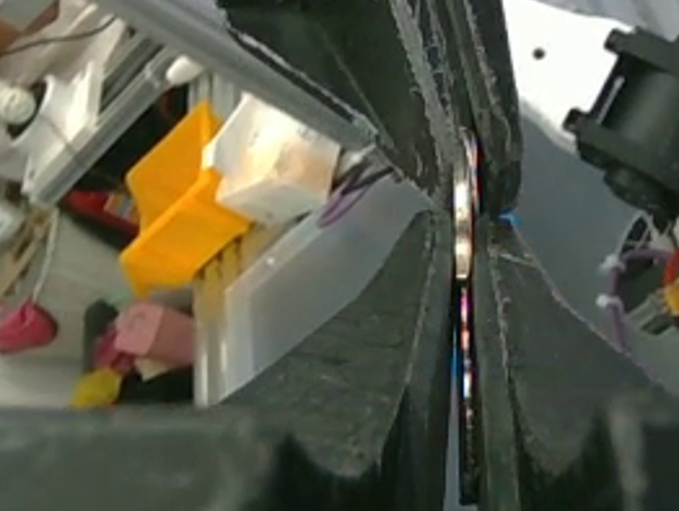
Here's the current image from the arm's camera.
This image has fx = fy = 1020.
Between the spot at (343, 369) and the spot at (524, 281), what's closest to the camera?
The spot at (343, 369).

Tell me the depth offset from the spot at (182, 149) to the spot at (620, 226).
Approx. -39.4 cm.

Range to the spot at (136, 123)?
Approx. 143.5 cm.

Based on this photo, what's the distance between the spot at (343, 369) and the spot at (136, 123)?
Approx. 138.5 cm.

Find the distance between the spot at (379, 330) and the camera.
Approx. 10.1 cm.

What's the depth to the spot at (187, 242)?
Approx. 103.2 cm.

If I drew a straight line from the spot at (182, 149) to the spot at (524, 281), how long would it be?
Approx. 95.7 cm.

